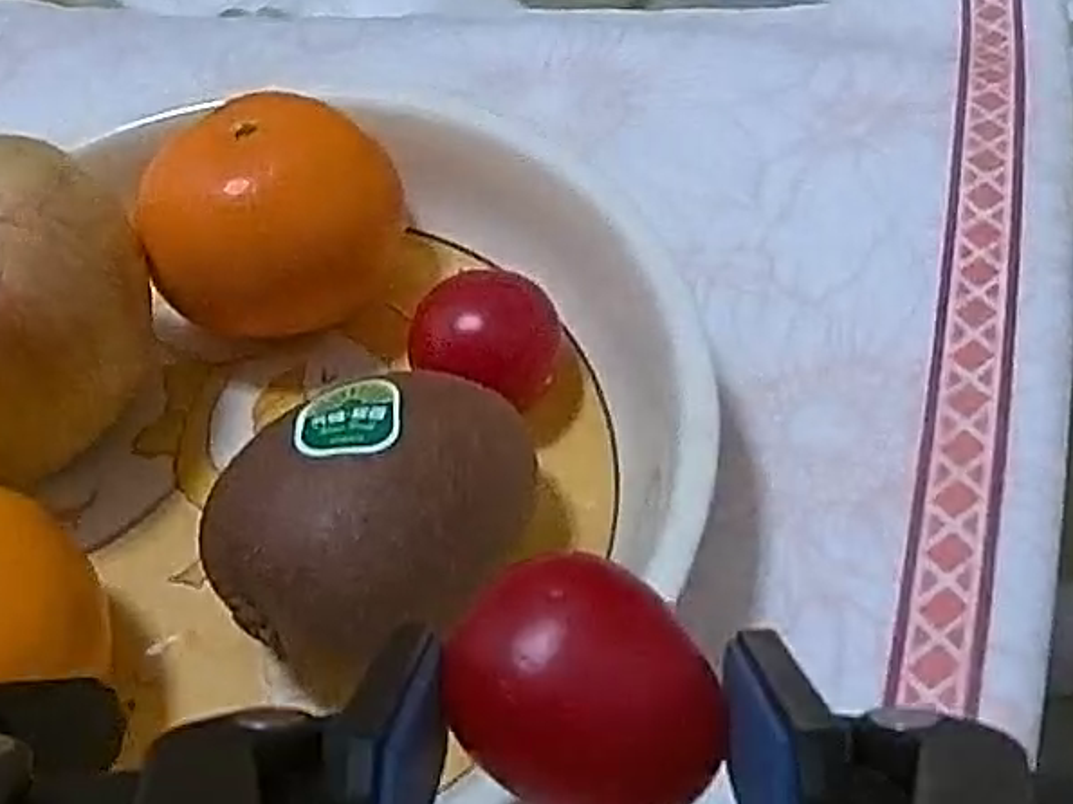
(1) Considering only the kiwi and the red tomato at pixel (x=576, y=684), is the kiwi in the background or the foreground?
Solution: the background
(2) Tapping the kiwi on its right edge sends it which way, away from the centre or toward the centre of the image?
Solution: away from the centre
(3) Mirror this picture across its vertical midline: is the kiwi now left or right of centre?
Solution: right
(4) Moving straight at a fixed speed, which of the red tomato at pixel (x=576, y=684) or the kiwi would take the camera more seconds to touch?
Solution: the kiwi
